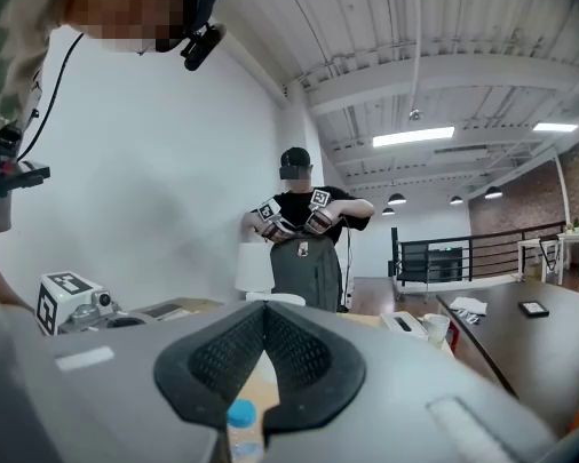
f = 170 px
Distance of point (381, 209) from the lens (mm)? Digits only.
5132
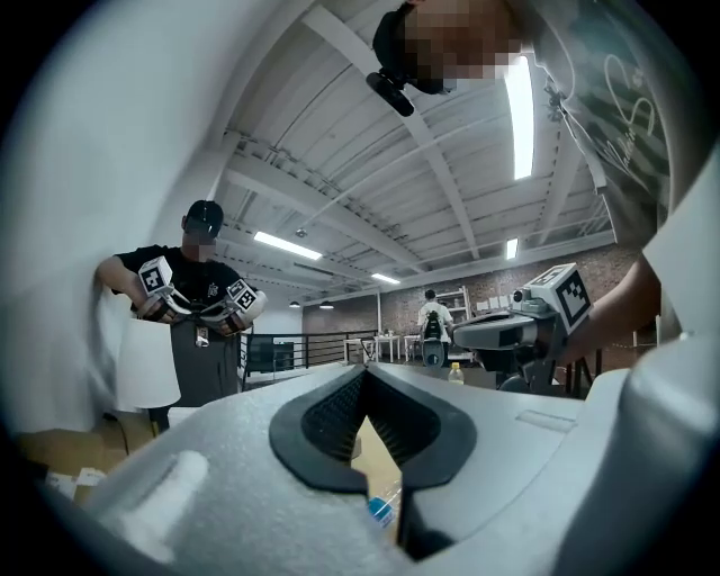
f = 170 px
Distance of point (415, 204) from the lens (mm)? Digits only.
2637
